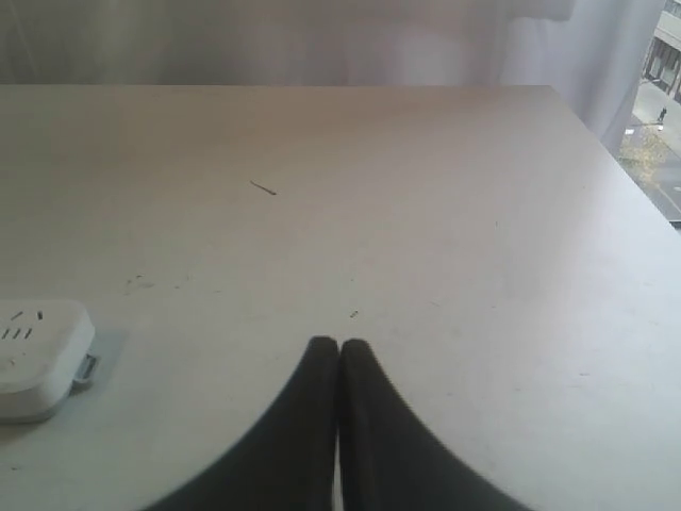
Input: left/right distance from the fingertips to the power strip @ column 46, row 334
Output: Left 16.2 cm.
Input: How far forward of the tool tip is the power strip @ column 46, row 334, along the tool axis?
Output: 15.8 cm.
